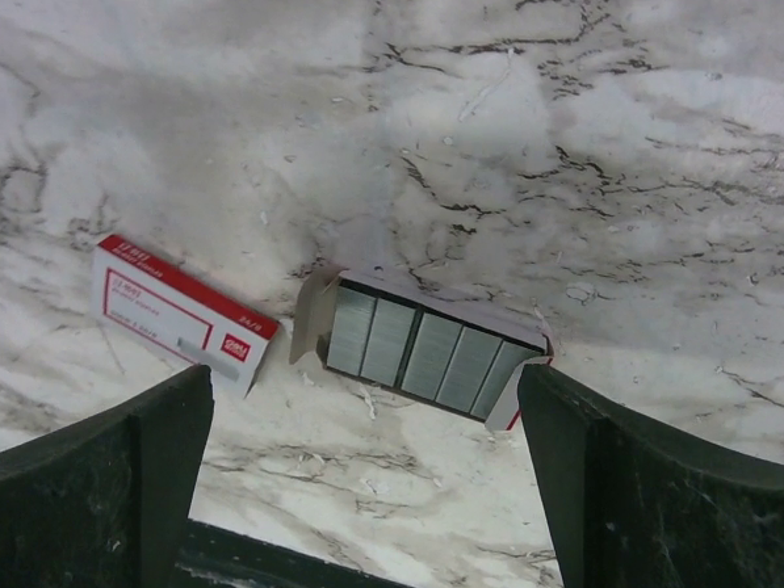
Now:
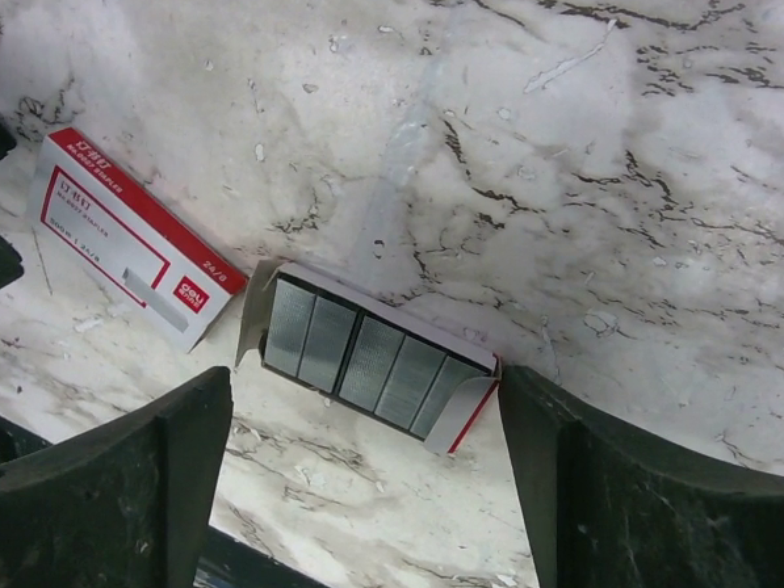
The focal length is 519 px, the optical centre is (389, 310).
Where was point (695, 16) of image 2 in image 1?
[574, 31]
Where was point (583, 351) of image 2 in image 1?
[575, 320]
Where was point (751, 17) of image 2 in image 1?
[618, 21]
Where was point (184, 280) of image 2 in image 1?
[227, 336]
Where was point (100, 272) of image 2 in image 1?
[159, 346]
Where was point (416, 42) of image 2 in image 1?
[363, 103]
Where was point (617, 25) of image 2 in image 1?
[516, 52]
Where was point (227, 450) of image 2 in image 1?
[298, 478]
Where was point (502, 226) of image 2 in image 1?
[474, 231]
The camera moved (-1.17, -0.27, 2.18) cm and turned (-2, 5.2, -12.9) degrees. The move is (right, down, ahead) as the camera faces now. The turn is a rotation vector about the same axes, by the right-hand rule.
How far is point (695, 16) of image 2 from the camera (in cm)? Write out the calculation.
Same point in image 1: (574, 31)
Lens distortion: small
With the camera's turn undone = (574, 31) rotated by (2, -5.2, 12.9) degrees = (584, 60)
Parallax in x = 584 - 695 = -111 px
Pixels from centre = 584 - 389 = 195 px
Depth = (focal length * move right - pixels from centre * move ahead) / parallax = (519 * (-1.17) - 195 * 2.18) / (-111) = (-607.23 - 425.1) / (-111) = -1032.33 / (-111) = 9.3 cm
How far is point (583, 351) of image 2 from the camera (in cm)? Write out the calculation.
Same point in image 1: (575, 320)
Lens distortion: small
With the camera's turn undone = (575, 320) rotated by (2, -5.2, 12.9) degrees = (519, 337)
Parallax in x = 519 - 583 = -64 px
Pixels from centre = 519 - 389 = 130 px
Depth = (focal length * move right - pixels from centre * move ahead) / parallax = (519 * (-1.17) - 130 * 2.18) / (-64) = (-607.23 - 283.4) / (-64) = -890.63 / (-64) = 13.9 cm
